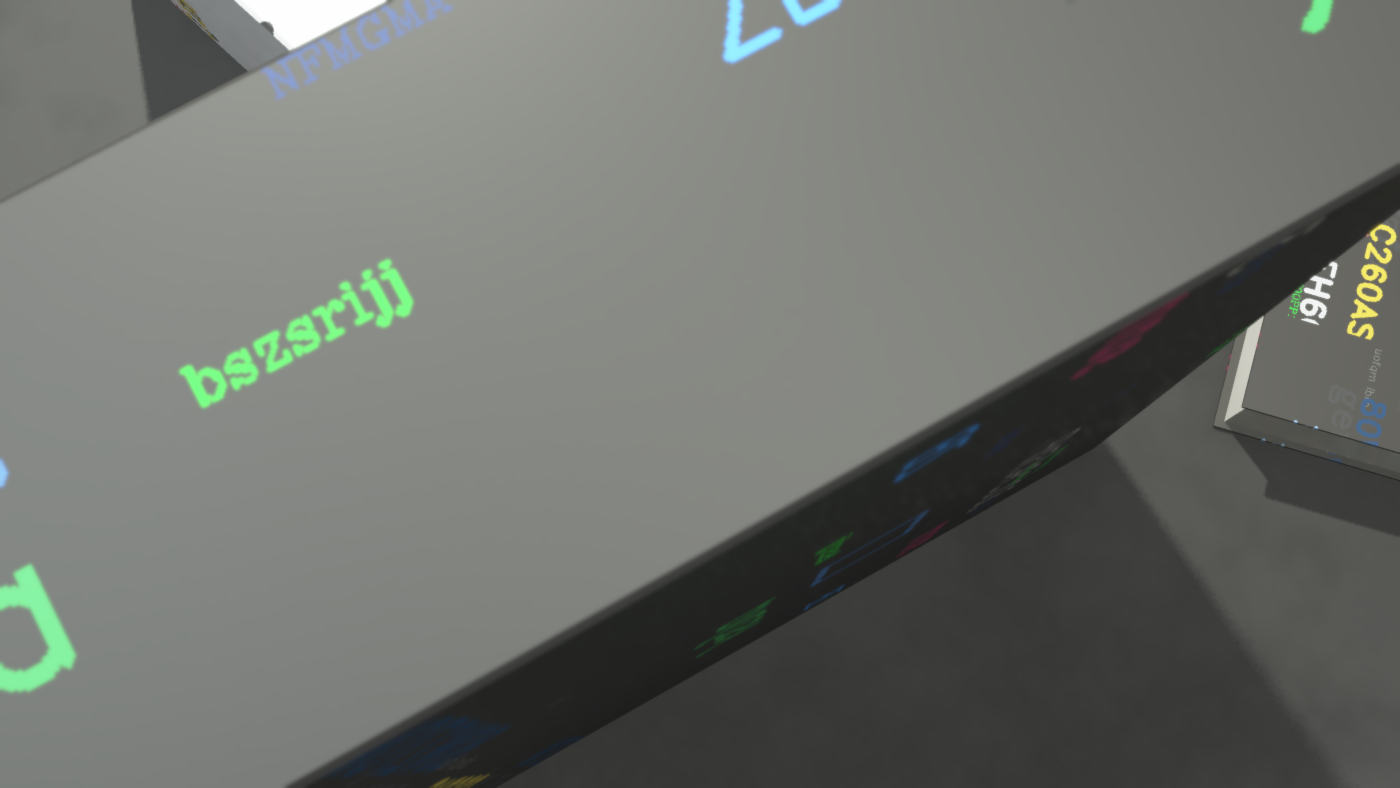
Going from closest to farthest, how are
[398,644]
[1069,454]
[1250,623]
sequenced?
1. [398,644]
2. [1069,454]
3. [1250,623]

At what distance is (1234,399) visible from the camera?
14.88 inches

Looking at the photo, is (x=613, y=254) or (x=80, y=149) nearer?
(x=613, y=254)

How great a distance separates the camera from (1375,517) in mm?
378

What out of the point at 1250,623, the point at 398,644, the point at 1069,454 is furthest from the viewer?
the point at 1250,623

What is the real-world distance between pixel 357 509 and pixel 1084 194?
0.242 feet

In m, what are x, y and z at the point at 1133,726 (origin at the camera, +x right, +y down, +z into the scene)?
(0.089, 0.068, 0.370)

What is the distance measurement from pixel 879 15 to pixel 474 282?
0.05 metres

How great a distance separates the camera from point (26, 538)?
0.16 metres

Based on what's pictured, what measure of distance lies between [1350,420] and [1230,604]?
0.05 metres

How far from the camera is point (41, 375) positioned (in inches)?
6.54

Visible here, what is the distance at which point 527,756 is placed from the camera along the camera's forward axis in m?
0.32

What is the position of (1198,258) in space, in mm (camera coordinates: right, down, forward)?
(47, -13, 168)

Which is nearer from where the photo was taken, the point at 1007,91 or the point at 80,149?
the point at 1007,91

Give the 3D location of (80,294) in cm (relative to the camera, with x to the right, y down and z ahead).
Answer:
(-5.8, -0.9, 16.8)

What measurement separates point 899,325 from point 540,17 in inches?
1.80

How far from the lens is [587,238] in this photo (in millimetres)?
169

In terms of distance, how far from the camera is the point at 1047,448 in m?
0.29

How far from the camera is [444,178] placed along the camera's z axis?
0.557 ft

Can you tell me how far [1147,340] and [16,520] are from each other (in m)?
0.12

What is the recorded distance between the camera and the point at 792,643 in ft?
1.22

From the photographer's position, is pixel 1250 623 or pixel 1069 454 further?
pixel 1250 623

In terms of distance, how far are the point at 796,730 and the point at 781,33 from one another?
0.731 ft
